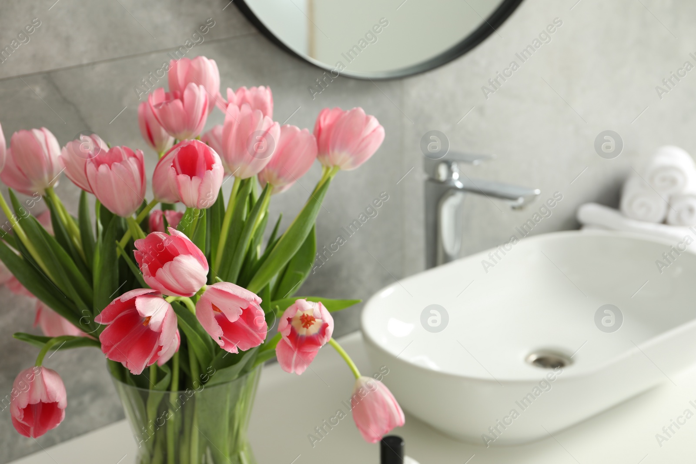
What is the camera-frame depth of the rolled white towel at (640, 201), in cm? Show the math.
Opposite edges: (622, 193), (667, 205)
Real span parallel to the image plane: about 9.8 cm
Span in the image = sqrt((667 - 622)^2 + (205 - 193)^2) = 47 px
Focal length: about 600 px
Distance = focal length * real span / span in the image = 600 * 9.8 / 47 = 125.1 cm
